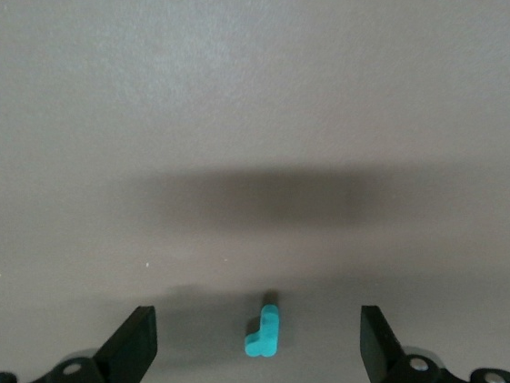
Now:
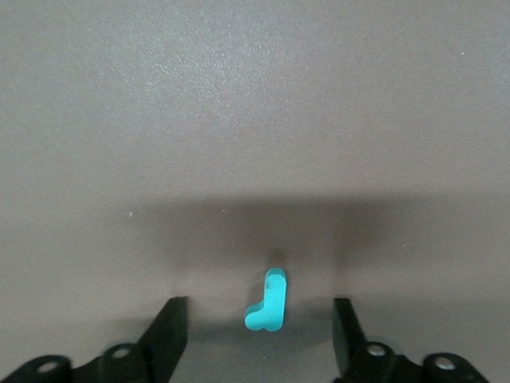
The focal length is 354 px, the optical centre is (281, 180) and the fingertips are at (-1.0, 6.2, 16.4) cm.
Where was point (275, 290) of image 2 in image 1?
[270, 325]
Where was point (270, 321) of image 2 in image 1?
[266, 349]
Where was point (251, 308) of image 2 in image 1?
[249, 337]
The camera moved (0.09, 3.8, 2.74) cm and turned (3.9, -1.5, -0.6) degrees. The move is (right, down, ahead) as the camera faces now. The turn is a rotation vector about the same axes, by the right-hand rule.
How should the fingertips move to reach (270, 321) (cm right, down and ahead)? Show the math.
In image 1: (266, 349)
Lens distortion: small
Without the rotation = (266, 349) rotated by (-3.9, 1.5, 0.6) degrees = (273, 379)
Parallax in y = 379 - 321 = 58 px
Pixels from centre = 379 - 180 = 199 px
Depth = (focal length × move down - pixels from centre × move ahead) / parallax = (354 × 3.8 - 199 × 2.74) / 58 = (1345.2 - 545.26) / 58 = 799.94 / 58 = 13.8 cm
Right of the camera = (x - centre x) × depth / focal length = (270 - 281) × 13.8 / 354 = -0.4 cm
Down from the camera = (y - centre y) × depth / focal length = (321 - 180) × 13.8 / 354 = 5.5 cm
Offset = (right, down, depth) - fingertips = (-0.4, 5.5, 13.8) - (-1.0, 6.2, 16.4) = (0.6, -0.7, -2.6) cm
Between the fingers? yes
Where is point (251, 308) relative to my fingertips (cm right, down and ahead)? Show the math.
In image 1: (249, 337)
Lens distortion: small
Without the rotation = (249, 337) rotated by (-3.9, 1.5, 0.6) degrees = (256, 366)
Parallax in y = 366 - 308 = 58 px
Pixels from centre = 366 - 180 = 186 px
Depth = (focal length × move down - pixels from centre × move ahead) / parallax = (354 × 3.8 - 186 × 2.74) / 58 = (1345.2 - 509.64) / 58 = 835.56 / 58 = 14.4 cm
Right of the camera = (x - centre x) × depth / focal length = (251 - 281) × 14.4 / 354 = -1.2 cm
Down from the camera = (y - centre y) × depth / focal length = (308 - 180) × 14.4 / 354 = 5.2 cm
Offset = (right, down, depth) - fingertips = (-1.2, 5.2, 14.4) - (-1.0, 6.2, 16.4) = (-0.2, -1.0, -2.0) cm
Between the fingers? maybe
